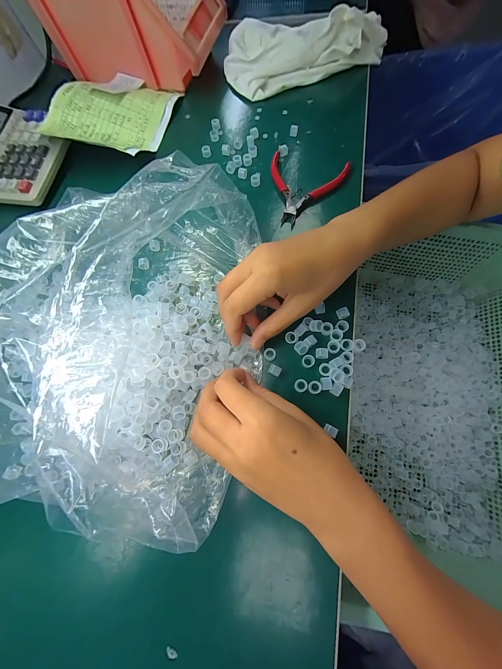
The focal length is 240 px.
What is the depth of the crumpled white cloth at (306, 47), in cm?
37.9
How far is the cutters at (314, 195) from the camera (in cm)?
30.4
